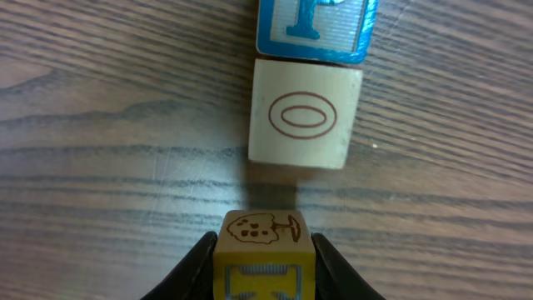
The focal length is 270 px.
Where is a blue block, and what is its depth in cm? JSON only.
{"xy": [310, 29], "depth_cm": 7.0}
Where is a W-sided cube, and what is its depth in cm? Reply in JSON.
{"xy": [263, 255], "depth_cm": 7.8}
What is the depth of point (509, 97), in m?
0.103
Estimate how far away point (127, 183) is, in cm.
12.4
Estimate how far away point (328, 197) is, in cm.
12.2
